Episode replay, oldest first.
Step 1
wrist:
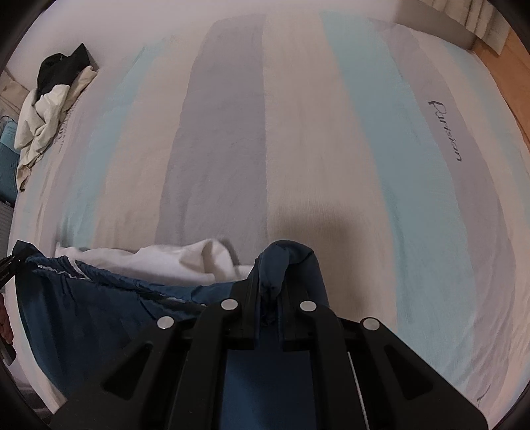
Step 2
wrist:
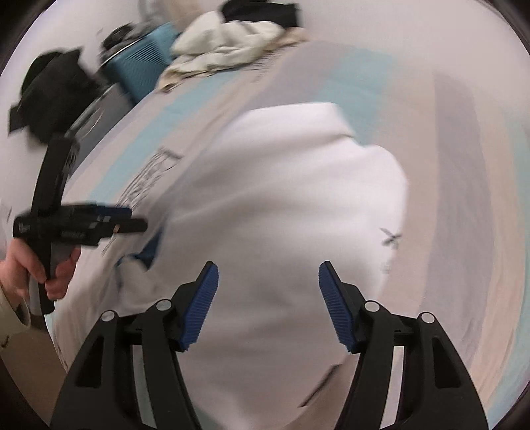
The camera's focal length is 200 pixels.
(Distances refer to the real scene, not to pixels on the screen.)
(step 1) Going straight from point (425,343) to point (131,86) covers 731 millimetres.
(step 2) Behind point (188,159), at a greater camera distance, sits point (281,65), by 127 millimetres.
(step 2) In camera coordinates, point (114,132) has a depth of 545 millimetres.
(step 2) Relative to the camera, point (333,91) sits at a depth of 401 millimetres.
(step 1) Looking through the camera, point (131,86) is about 340 millimetres away.
